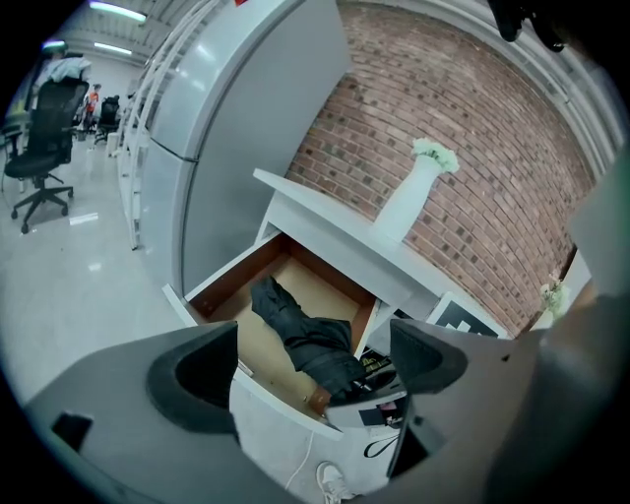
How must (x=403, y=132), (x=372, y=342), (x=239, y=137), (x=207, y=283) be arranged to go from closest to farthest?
(x=207, y=283) → (x=239, y=137) → (x=403, y=132) → (x=372, y=342)

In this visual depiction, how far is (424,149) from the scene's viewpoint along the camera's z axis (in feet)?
0.948

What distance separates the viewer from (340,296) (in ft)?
1.309

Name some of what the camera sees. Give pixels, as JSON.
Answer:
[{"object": "umbrella", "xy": [305, 339]}]

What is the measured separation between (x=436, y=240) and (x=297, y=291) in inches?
29.04

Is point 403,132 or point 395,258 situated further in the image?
point 403,132

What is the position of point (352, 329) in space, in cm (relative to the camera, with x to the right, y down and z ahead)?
(8.3, 18.2, 31.4)

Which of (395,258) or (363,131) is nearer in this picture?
(395,258)

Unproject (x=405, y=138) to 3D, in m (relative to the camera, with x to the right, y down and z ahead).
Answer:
(0.443, -0.564, 0.577)

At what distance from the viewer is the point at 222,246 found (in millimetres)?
648

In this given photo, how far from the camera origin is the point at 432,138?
0.528 metres

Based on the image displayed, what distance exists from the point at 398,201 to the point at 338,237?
223 millimetres

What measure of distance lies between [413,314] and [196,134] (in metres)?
0.656

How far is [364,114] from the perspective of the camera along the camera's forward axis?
1.983ft

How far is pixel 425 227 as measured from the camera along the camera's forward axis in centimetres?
65.4

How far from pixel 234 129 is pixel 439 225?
0.956 m

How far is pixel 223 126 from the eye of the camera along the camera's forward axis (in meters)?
0.319

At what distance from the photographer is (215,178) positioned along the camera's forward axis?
0.414 metres
